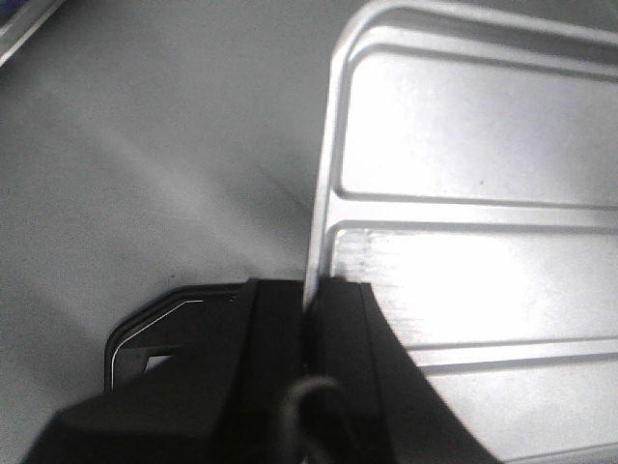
depth of the spot at pixel column 263, row 124
Answer in m.
Answer: 0.988
Can you tell me which is farther away, the spot at pixel column 107, row 58 or the spot at pixel column 351, row 392?
Answer: spot at pixel column 107, row 58
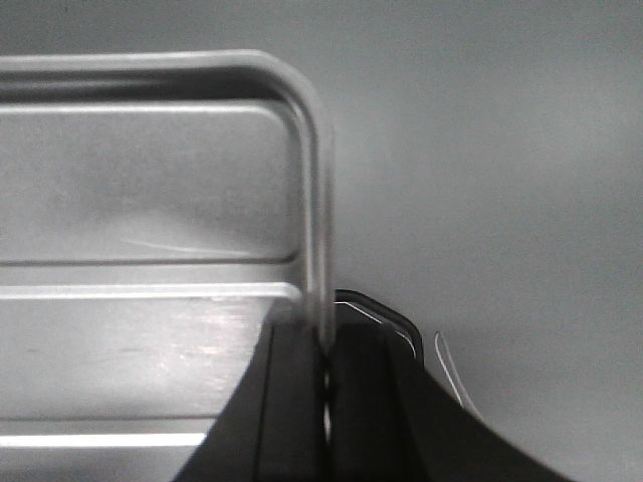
depth of the spot at pixel column 488, row 59
Answer in m.
Answer: 0.956
Can you tell me which is farther away, the spot at pixel column 192, row 112 or the spot at pixel column 571, row 295?
Answer: spot at pixel column 571, row 295
